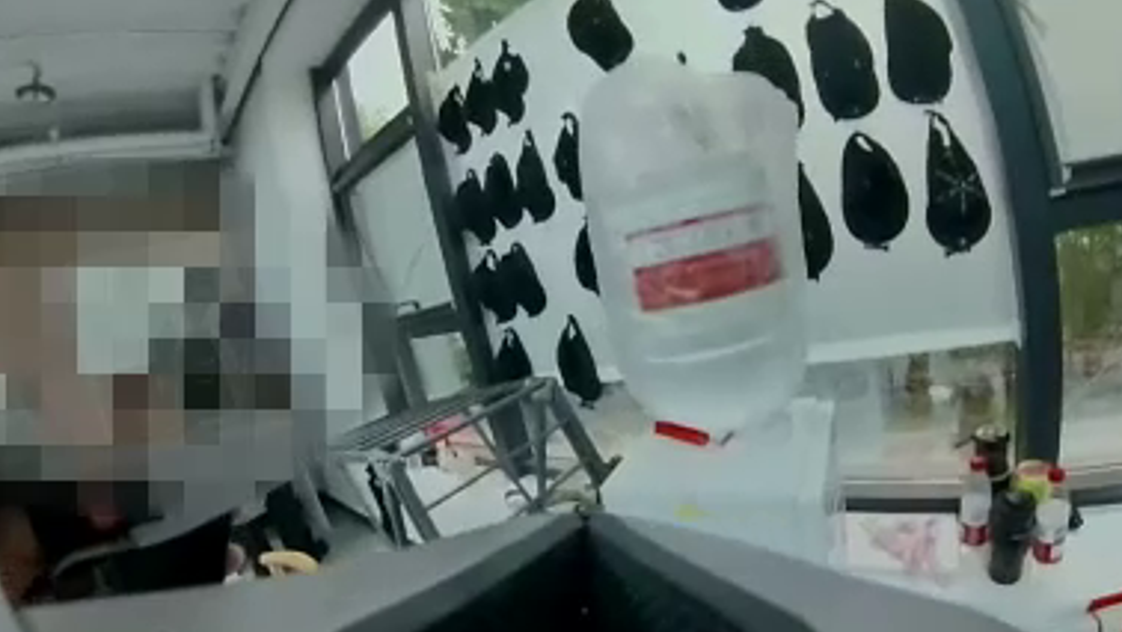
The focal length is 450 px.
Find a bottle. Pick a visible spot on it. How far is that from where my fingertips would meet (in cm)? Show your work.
Where the fingertips would meet: at (573, 514), depth ~ 10.7 cm
Bottle: at (701, 241), depth ~ 50.2 cm
Ahead = object depth - fingertip depth = 50.2 - 10.7 = 39.5 cm
Right of the fingertips ~ 12.1 cm
Down from the fingertips ~ -12.4 cm
Total distance = sqrt(ahead**2 + right**2 + down**2) = sqrt(39.5**2 + 12.1**2 + (-12.4)**2) = 43.1 cm
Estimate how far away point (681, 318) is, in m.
0.525
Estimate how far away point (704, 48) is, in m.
0.999
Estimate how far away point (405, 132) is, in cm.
169.3
